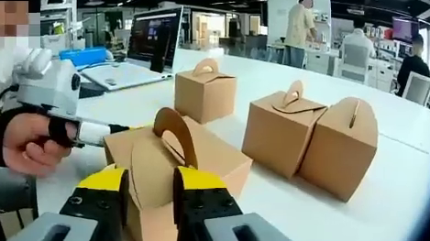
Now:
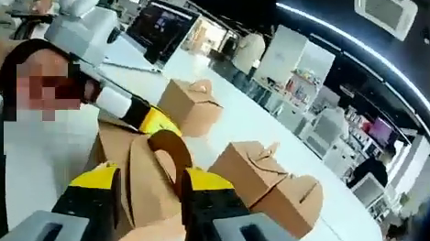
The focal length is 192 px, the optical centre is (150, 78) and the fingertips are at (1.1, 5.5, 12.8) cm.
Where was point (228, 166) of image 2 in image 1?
[258, 126]
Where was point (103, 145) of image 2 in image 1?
[110, 149]
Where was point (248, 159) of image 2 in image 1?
[274, 110]
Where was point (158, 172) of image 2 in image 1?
[167, 159]
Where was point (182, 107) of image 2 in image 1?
[196, 95]
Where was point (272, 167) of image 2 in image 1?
[304, 106]
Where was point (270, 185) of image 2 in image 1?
[309, 124]
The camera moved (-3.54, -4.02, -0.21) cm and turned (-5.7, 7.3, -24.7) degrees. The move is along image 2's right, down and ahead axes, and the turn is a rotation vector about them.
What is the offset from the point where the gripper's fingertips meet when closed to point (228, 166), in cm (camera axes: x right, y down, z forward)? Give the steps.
Same point in image 1: (258, 126)
Lens distortion: large, but it has little effect on this depth
Without the rotation = (258, 126) rotated by (5.7, -7.3, 24.7) degrees = (203, 137)
Parallax in y = 137 − 166 = -29 px
Pixels from centre = 137 − 78 = 59 px
Depth = (focal length × move down − pixels from centre × move ahead) ÷ parallax = (192 × (-4.02) − 59 × (-0.21)) ÷ (-29) = (-771.84 − (-12.39)) ÷ (-29) = -759.45 ÷ (-29) = 26.2 cm
Right of the camera ≈ 12.3 cm
Down from the camera ≈ 13.8 cm
From the fingertips = (right, down, depth) − fingertips = (12.3, 13.8, 26.2) − (1.1, 5.5, 12.8) = (11.2, 8.3, 13.4) cm
Would closing now pinch that exact spot? no
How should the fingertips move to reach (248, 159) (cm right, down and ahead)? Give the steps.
Same point in image 1: (274, 110)
Lens distortion: too large to triangulate
Depth ≈ 23.4 cm
Right of the camera ≈ 14.0 cm
Down from the camera ≈ 11.7 cm
From the fingertips = (right, down, depth) − fingertips = (14.0, 11.7, 23.4) − (1.1, 5.5, 12.8) = (12.9, 6.2, 10.6) cm
Would closing now pinch that exact spot? no
